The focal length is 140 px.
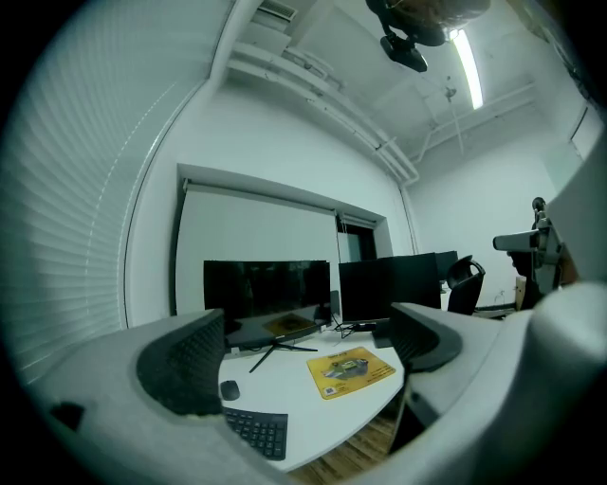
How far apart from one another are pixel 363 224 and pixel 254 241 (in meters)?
1.337

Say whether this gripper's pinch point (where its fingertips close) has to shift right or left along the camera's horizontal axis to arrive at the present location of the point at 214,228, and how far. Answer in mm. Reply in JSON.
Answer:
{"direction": "left", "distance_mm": 556}

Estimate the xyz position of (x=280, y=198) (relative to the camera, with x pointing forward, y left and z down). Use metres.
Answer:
(1.085, 0.197, -0.331)

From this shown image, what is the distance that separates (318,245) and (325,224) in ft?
0.765

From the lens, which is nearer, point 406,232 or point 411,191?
point 406,232

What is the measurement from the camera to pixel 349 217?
1.540 metres

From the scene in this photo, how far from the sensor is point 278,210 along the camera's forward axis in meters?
1.051

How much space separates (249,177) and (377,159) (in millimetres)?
2185

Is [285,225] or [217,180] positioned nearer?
[217,180]

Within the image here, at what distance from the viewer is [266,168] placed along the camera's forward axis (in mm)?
895

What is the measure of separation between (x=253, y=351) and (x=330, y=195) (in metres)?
1.213

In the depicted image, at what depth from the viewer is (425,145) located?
180.0 centimetres

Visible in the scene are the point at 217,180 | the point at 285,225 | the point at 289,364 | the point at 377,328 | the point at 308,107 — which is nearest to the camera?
the point at 289,364

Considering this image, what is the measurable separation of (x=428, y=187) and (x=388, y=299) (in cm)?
273.4

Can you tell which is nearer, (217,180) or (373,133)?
(217,180)

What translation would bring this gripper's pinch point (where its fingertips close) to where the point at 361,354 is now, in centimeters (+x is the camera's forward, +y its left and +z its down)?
(40.5, -24.4, 45.9)

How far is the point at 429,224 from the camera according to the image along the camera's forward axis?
2.107 meters

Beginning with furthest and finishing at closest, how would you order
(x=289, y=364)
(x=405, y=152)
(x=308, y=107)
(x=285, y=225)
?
(x=405, y=152) > (x=308, y=107) > (x=285, y=225) > (x=289, y=364)

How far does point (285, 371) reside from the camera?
446 mm

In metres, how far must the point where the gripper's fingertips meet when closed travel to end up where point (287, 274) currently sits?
0.543

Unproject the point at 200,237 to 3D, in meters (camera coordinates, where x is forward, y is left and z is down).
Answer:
(0.726, 0.612, -0.019)

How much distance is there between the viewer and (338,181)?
1306 millimetres

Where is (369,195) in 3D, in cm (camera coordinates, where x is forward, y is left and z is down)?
(160.2, -77.1, -54.5)

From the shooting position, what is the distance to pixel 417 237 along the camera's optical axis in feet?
7.221

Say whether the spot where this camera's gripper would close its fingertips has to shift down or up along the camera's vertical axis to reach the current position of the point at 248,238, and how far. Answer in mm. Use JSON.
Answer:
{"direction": "up", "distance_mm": 69}

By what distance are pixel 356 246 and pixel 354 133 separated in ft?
5.005

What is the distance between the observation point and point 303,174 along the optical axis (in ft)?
3.504
